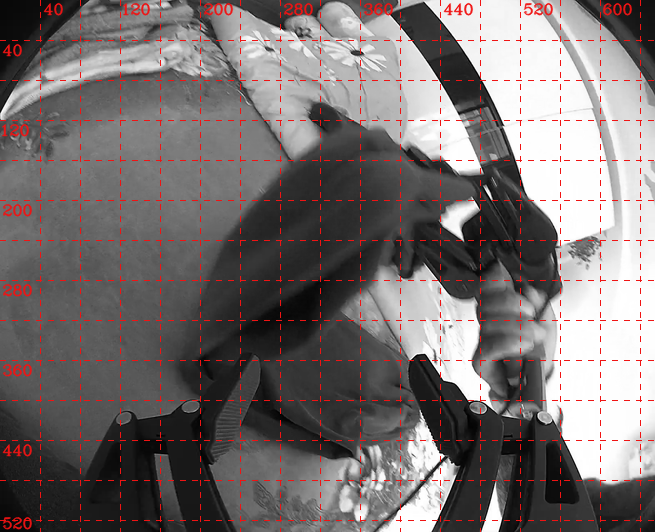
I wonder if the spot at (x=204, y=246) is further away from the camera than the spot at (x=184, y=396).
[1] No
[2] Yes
2
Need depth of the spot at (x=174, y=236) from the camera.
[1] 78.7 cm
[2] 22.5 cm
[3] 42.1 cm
2
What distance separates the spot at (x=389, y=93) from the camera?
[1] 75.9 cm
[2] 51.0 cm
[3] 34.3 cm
1
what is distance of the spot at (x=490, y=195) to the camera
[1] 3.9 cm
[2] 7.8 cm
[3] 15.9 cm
3
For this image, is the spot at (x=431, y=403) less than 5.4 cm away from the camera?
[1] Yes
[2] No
2
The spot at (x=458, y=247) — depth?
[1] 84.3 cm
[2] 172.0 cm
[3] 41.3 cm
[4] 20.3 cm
4
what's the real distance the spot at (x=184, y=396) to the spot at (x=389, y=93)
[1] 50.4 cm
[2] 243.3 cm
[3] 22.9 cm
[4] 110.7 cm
4
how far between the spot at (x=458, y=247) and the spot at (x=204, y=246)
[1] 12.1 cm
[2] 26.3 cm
2
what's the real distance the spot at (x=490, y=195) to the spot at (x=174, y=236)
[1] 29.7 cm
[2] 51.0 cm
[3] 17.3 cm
1
